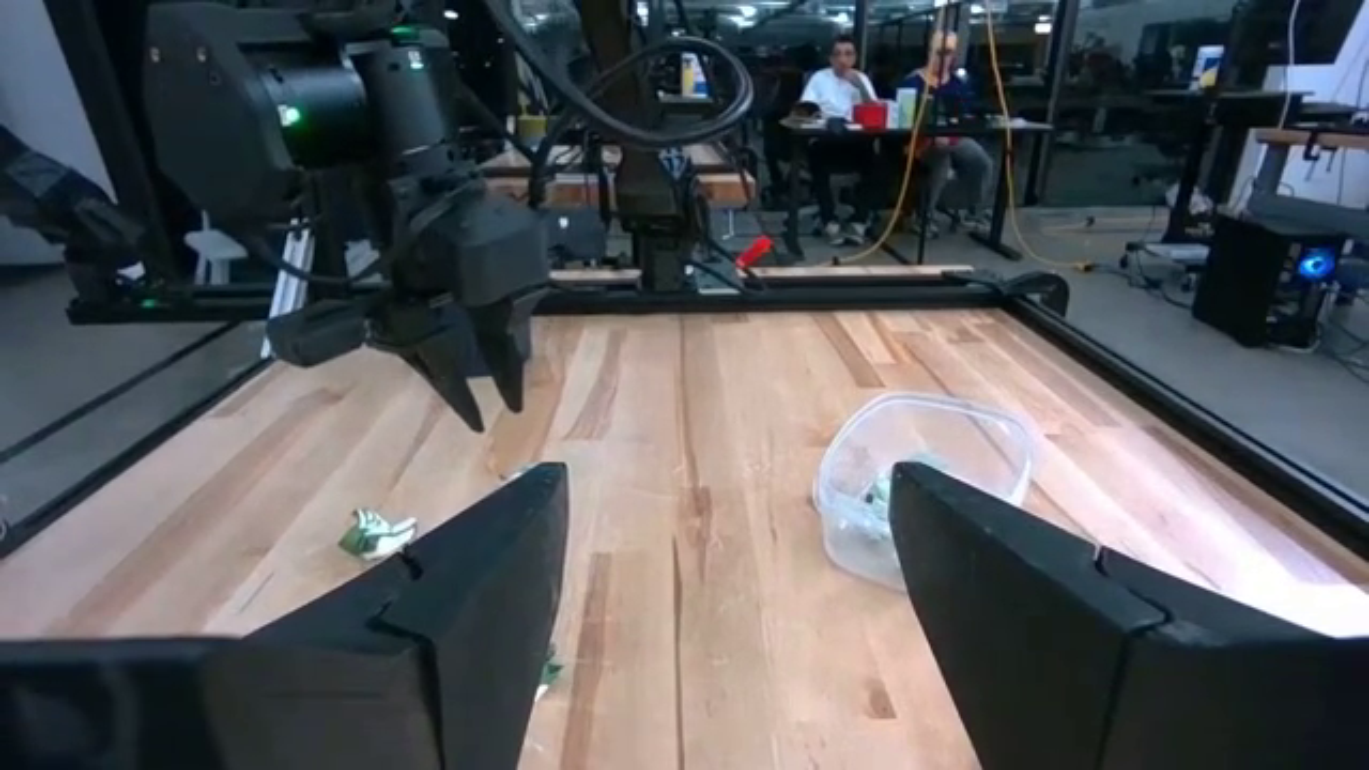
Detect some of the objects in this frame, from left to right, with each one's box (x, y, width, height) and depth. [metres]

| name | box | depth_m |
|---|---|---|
| black desk | [781, 118, 271, 145] | 3.452 |
| clear plastic container | [813, 394, 222, 196] | 0.466 |
| red cup | [853, 101, 35, 29] | 3.398 |
| black computer tower | [1191, 216, 154, 130] | 2.856 |

